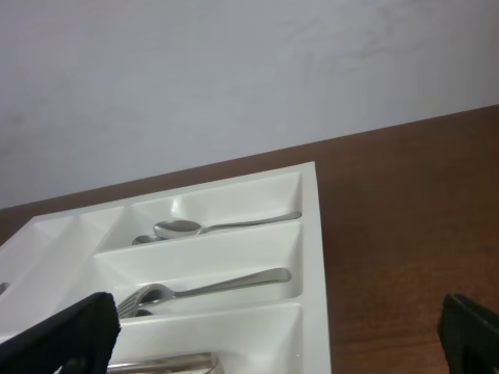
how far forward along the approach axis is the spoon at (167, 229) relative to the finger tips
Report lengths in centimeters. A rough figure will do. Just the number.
32
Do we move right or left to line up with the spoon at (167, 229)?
left
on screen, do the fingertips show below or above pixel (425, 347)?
above
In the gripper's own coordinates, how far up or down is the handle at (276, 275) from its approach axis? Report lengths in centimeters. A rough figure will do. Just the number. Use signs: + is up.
-16
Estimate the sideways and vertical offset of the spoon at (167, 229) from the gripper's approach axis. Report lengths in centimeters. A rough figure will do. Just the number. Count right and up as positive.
-15, -17
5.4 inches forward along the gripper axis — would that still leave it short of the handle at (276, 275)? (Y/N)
Y
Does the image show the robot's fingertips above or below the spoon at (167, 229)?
below
